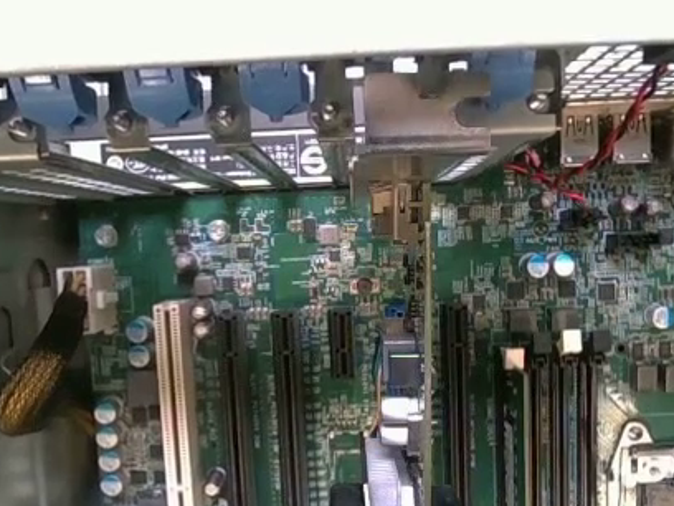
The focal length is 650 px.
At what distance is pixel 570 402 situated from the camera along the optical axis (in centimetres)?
23.5

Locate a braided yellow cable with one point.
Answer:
[40, 372]

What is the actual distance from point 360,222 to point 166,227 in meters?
0.071

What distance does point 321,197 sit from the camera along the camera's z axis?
0.238 meters

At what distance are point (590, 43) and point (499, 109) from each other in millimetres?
40

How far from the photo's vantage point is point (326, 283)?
0.782ft

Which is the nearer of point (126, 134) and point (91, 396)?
point (126, 134)

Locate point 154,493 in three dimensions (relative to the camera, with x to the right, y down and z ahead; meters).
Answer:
(-0.069, 0.091, 0.240)

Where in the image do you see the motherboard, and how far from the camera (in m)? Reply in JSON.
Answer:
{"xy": [311, 235], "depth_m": 0.237}

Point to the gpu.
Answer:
(395, 400)

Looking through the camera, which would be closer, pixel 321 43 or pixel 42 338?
pixel 321 43

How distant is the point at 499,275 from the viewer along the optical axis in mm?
237

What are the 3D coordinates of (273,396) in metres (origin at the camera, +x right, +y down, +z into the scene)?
(-0.024, 0.053, 0.239)

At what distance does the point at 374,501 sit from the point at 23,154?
99mm

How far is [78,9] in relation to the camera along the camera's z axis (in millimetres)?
87

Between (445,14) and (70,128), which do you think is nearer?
(445,14)

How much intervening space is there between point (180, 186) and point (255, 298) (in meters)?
0.050

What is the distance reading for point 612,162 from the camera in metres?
0.221

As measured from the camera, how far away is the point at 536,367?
226 mm

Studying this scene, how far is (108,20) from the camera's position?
0.087m
